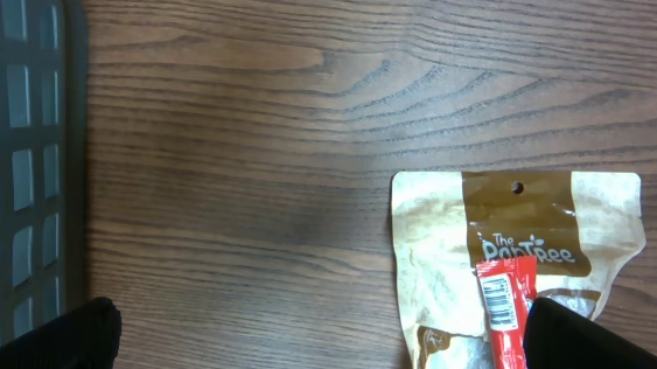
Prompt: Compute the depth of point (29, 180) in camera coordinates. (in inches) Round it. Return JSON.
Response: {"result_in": 7}

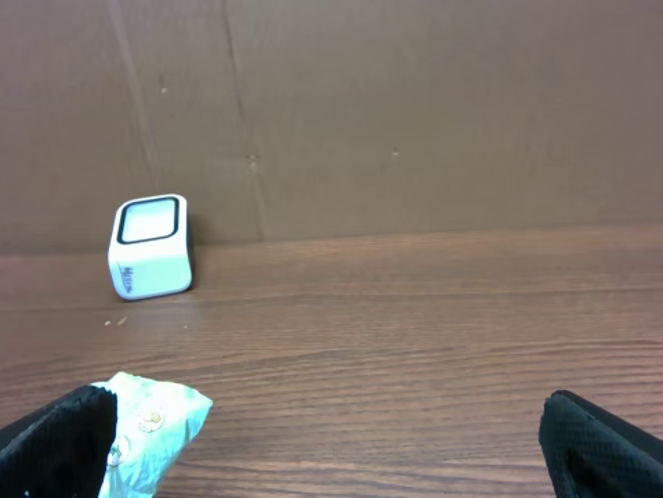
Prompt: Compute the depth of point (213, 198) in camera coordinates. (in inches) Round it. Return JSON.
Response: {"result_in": 25}

